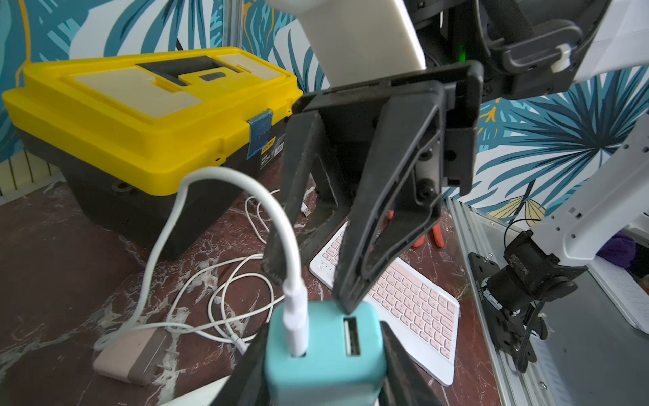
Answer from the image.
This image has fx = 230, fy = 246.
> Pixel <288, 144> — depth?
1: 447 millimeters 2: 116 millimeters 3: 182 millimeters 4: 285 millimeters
2
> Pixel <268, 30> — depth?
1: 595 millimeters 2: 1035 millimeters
1
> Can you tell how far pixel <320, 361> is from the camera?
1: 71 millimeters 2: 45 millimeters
1
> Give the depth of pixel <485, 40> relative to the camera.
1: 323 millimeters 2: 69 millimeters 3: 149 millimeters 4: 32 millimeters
3
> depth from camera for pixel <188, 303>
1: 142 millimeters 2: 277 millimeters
2
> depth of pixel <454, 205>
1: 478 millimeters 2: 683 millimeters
2
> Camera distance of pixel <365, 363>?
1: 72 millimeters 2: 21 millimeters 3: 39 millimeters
1
